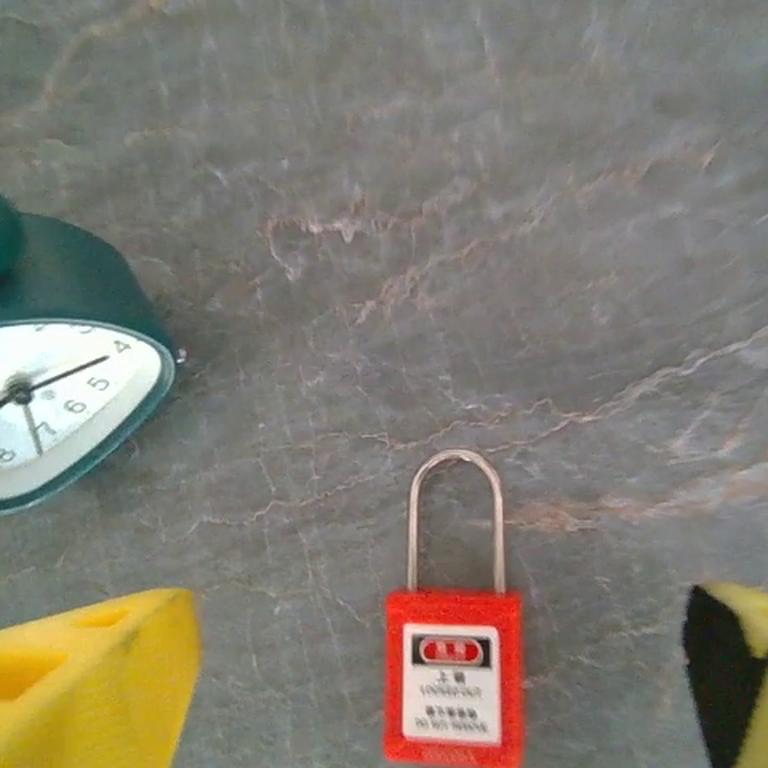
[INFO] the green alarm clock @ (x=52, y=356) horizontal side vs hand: Left.
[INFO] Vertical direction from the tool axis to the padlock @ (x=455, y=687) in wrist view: Down.
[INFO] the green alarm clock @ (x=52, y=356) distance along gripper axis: 10.3 cm.
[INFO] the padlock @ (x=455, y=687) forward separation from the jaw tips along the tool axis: 5.1 cm.
